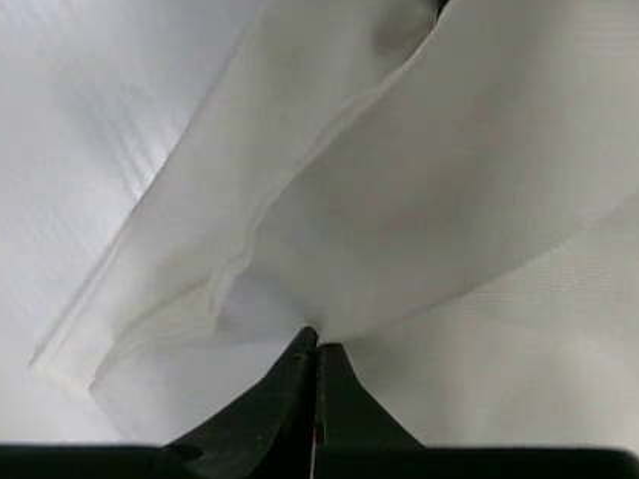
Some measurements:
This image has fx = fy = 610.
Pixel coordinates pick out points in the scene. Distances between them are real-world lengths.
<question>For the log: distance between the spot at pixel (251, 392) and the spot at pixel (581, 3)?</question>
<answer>9.9 centimeters</answer>
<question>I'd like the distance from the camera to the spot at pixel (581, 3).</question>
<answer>12.0 centimeters</answer>
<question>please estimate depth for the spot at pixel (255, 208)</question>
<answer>15.2 centimeters</answer>
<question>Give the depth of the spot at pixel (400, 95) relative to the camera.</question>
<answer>13.5 centimeters</answer>
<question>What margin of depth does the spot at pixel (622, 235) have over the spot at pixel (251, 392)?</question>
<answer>5.4 centimeters</answer>
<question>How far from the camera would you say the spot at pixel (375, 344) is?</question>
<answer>16.9 centimeters</answer>
